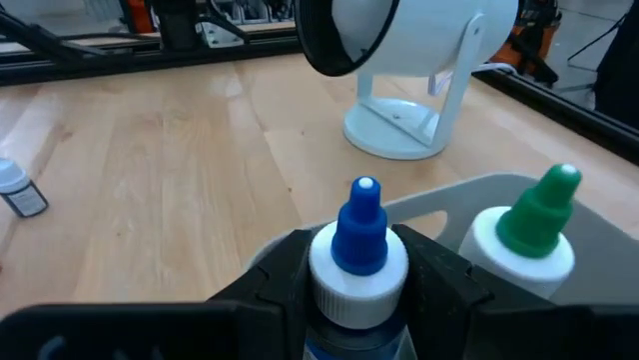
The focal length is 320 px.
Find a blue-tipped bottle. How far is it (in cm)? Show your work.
Position in the image: (359, 240)
Edge pixels: (310, 267), (407, 270)
Apparent span = √((407 − 310)² + (270 − 267)²) = 97 px
Real span ≈ 2.5 cm
Depth = focal length × real span ÷ apparent span = 320 × 2.5 ÷ 97 = 8.2 cm
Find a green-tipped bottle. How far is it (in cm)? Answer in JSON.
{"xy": [534, 225], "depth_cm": 8.3}
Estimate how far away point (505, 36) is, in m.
0.261
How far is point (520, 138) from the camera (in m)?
0.324
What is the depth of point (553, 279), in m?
0.084
